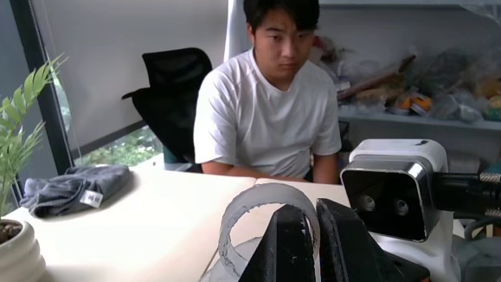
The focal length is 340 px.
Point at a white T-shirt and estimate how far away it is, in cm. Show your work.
Location: (258, 127)
Opposite edges: (197, 102), (337, 125)
Size in the image = √((337 - 197)² + (125 - 102)²) = 142 px
Actual size ≈ 45.7 cm
Depth = focal length · actual size / size in the image = 340 · 45.7 / 142 = 109.4 cm
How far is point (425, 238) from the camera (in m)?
0.17
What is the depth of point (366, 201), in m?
0.18
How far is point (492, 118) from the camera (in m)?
1.42
